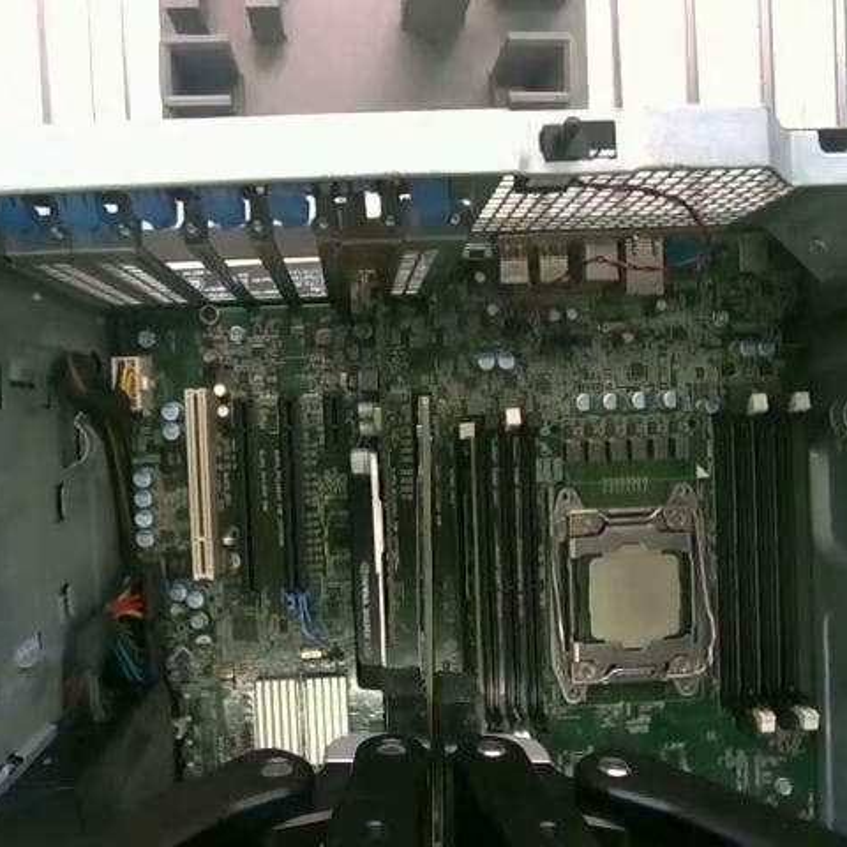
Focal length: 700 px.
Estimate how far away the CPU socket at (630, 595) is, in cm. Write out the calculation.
Actual span: about 8.2 cm
Edge pixels: (626, 509), (634, 682)
Span in the image = sqrt((634 - 626)^2 + (682 - 509)^2) = 173 px
Depth = focal length * actual span / span in the image = 700 * 8.2 / 173 = 33.2 cm
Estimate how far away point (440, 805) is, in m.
0.125
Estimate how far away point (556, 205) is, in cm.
25.8
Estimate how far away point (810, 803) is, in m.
0.339
